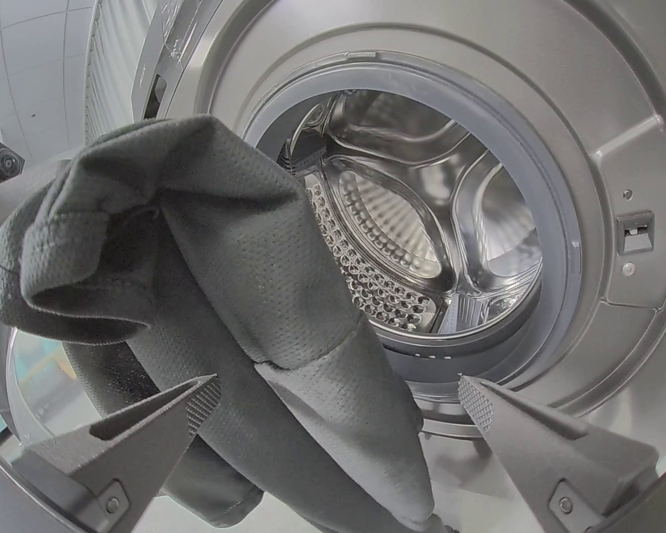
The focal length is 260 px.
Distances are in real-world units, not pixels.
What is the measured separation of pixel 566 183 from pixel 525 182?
0.022m

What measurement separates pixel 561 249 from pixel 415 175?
333 mm

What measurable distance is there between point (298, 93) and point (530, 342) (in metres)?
0.238

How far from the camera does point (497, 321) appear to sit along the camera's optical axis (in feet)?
0.792

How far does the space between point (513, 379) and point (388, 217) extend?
38.3 cm

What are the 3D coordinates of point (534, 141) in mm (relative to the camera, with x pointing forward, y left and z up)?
(96, -98, 60)

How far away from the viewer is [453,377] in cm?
23.0

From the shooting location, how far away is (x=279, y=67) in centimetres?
15.5

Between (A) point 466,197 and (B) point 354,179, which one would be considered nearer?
(A) point 466,197

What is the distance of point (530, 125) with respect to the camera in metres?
0.095

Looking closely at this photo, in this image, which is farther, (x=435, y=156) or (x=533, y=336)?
(x=435, y=156)

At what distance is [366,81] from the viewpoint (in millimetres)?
125

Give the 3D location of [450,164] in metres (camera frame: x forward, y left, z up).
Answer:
(0.367, -0.188, 0.160)

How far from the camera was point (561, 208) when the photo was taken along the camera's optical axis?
0.102 metres

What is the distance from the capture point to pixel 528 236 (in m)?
0.371

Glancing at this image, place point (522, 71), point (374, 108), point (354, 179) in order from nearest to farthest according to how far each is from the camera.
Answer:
point (522, 71), point (374, 108), point (354, 179)

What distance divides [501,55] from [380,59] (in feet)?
0.210

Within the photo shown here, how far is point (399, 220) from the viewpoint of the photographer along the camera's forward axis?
49.3cm

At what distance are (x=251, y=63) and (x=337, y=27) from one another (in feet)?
0.279

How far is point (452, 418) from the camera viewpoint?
24.5 cm

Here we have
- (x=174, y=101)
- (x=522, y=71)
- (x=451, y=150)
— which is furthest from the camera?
(x=451, y=150)

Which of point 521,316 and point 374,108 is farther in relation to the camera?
point 374,108

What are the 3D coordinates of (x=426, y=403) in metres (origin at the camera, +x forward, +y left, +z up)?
(0.256, -0.102, -0.152)
